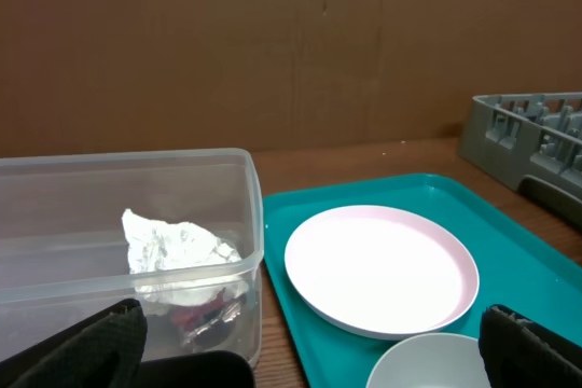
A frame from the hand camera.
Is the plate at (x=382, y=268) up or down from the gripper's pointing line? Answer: Down
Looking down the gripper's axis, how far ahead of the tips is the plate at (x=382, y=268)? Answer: ~8.6 in
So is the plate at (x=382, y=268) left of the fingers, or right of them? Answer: Right
